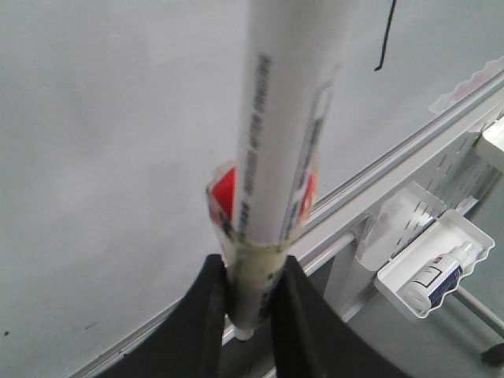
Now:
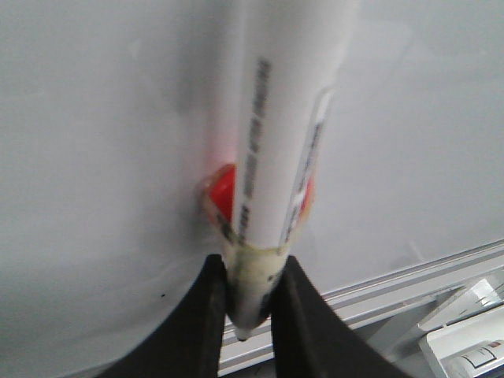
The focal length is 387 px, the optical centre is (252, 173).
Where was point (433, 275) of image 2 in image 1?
[326, 214]
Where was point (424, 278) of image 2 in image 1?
[318, 220]
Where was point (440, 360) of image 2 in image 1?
[396, 292]
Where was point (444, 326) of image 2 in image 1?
[390, 260]
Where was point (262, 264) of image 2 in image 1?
moved
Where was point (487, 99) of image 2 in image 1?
[236, 25]
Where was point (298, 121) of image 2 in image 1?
moved
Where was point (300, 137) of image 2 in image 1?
moved
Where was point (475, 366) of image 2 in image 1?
[426, 286]
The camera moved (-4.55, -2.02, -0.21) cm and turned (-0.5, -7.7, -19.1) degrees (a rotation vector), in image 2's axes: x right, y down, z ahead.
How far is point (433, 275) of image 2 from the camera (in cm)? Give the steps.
In image 1: (326, 214)
Lens distortion: small
Without the rotation = (326, 214) rotated by (0.5, 7.7, 19.1) degrees = (363, 243)
Shift in x = 363 - 433 = -70 px
Pixels from centre = 363 - 252 = 111 px
Depth = (focal length × move right - pixels from centre × move ahead) / shift = (387 × (-4.55) - 111 × (-0.21)) / (-70) = (-1760.85 - (-23.31)) / (-70) = -1737.54 / (-70) = 24.8 cm
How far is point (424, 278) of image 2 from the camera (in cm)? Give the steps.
In image 1: (318, 220)
Lens distortion: small
Without the rotation = (318, 220) rotated by (0.5, 7.7, 19.1) degrees = (353, 246)
Shift in x = 353 - 424 = -71 px
Pixels from centre = 353 - 252 = 101 px
Depth = (focal length × move right - pixels from centre × move ahead) / shift = (387 × (-4.55) - 101 × (-0.21)) / (-71) = (-1760.85 - (-21.21)) / (-71) = -1739.64 / (-71) = 24.5 cm
